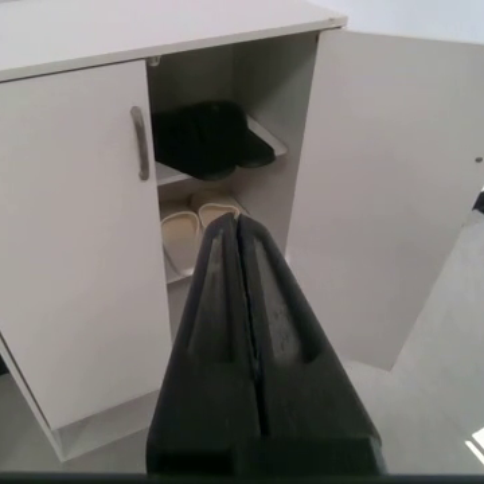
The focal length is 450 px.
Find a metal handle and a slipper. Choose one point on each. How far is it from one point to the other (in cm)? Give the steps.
Metal handle: at (137, 109), depth ≈ 47.2 cm
Slipper: at (211, 203), depth ≈ 87.5 cm
Gap across the image ≈ 10.9 cm
Depth gap = 87.5 - 47.2 = 40.3 cm
Total distance = √(gap across the image² + depth gap²) = √(10.9² + 40.3²) = 41.7 cm
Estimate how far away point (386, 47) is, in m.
0.51
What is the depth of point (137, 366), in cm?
77.5
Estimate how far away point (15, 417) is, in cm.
96.2
